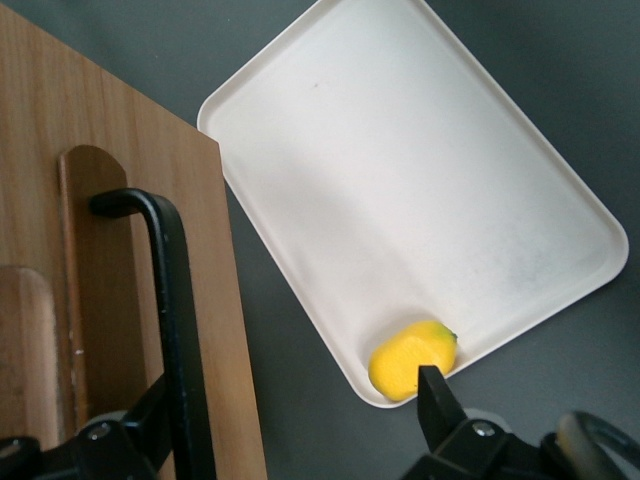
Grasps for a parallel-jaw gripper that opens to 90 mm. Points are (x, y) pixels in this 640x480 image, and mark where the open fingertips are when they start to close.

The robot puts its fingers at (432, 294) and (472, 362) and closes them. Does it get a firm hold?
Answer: No

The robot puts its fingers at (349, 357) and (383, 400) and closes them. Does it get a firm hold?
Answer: No

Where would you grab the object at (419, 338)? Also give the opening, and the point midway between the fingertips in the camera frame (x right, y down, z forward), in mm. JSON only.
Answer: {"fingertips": [[390, 321], [428, 377]], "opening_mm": 59, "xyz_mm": [77, 99, 351]}

